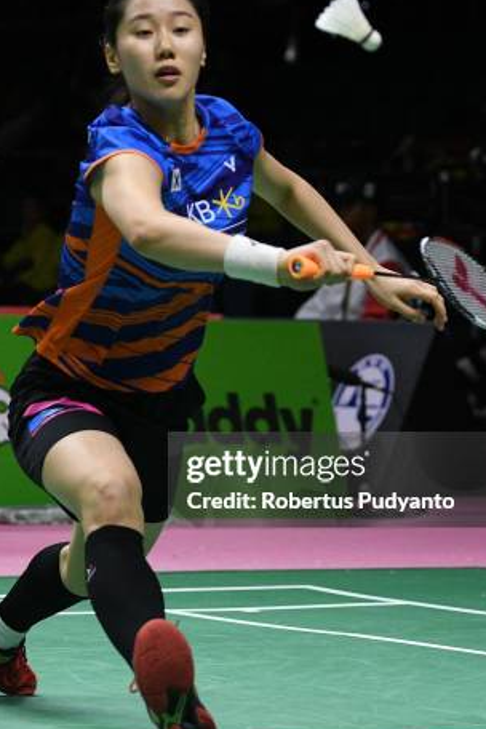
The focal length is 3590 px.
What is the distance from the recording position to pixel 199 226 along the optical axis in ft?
22.4

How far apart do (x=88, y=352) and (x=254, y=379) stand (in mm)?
11311

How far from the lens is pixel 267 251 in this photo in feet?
21.6

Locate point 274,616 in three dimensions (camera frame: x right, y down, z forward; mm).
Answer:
(105, 849, 12129)

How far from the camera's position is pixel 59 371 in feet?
26.0

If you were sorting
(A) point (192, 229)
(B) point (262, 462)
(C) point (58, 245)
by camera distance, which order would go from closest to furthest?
(A) point (192, 229) < (B) point (262, 462) < (C) point (58, 245)

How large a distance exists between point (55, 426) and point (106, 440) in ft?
0.53

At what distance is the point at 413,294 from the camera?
708 cm

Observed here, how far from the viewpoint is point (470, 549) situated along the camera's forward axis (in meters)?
16.9

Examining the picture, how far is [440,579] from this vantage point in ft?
47.4

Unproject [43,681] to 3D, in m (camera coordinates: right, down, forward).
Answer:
(-0.52, 0.83, 9.42)

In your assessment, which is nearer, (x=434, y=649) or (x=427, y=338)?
(x=434, y=649)

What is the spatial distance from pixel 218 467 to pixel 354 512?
908mm

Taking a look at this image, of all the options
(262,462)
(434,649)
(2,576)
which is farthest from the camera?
(262,462)

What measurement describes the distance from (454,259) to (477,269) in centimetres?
18

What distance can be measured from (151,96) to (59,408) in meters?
0.71

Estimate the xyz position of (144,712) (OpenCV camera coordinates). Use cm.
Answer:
(-23, 83, 858)

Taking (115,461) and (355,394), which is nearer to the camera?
(115,461)

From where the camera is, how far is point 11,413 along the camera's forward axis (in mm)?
8018

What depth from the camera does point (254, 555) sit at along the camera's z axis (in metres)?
16.1

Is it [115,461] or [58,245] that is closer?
[115,461]

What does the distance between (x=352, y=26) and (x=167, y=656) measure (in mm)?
11351

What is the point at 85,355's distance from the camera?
784 centimetres
